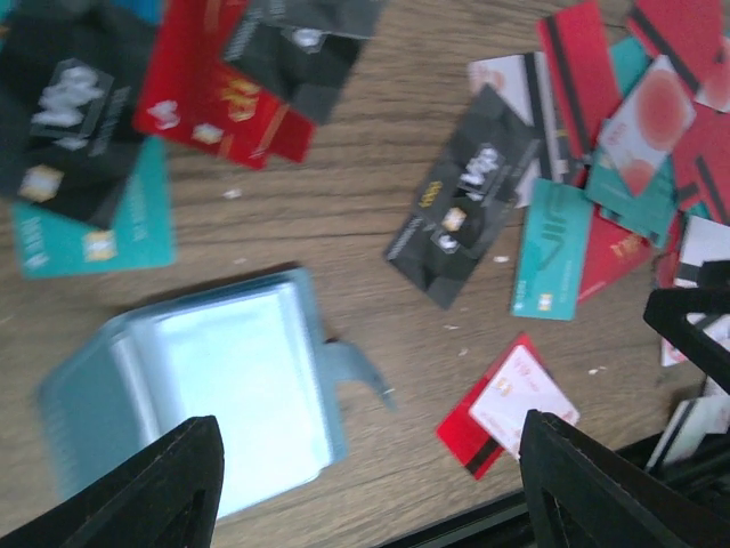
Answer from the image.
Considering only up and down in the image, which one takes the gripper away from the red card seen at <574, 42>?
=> down
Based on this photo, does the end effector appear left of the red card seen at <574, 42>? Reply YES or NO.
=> YES
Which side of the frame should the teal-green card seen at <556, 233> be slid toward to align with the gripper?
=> left
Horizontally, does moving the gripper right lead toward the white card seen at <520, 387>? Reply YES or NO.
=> YES
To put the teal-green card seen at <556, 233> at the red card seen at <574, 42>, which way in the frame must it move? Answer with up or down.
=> up
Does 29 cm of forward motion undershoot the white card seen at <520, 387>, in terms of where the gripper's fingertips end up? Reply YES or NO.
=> NO
